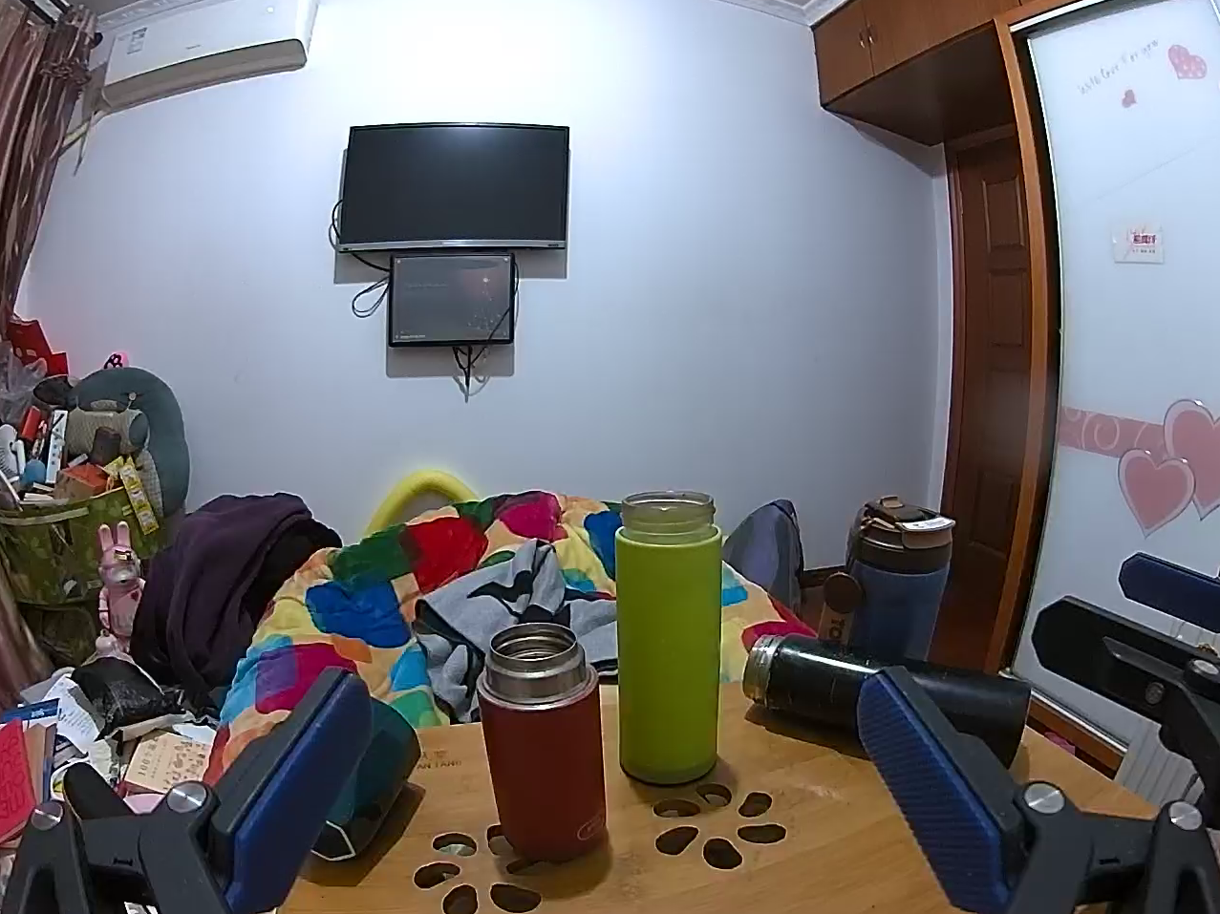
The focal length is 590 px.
<question>Reading the objects left to right like words in a sentence, does the blue lidded cup near 897,588 come after or before the short red cup near 541,746?
a) after
b) before</question>
<answer>a) after</answer>
<question>Would 'it's to the right of the short red cup near 541,746' be a correct hint for locating the blue lidded cup near 897,588 in this photo?
a) yes
b) no</question>
<answer>a) yes</answer>
<question>To focus on the short red cup near 541,746 instead of the black cup near 816,680, should a photographer set the lens farther or nearer?
a) nearer
b) farther</question>
<answer>a) nearer</answer>
<question>Would the blue lidded cup near 897,588 need a longer hook than the short red cup near 541,746 to pull it in to the camera?
a) yes
b) no</question>
<answer>a) yes</answer>
<question>If the camera had to face away from the black cup near 816,680, which way would it rotate, right or left?
a) left
b) right</question>
<answer>a) left</answer>
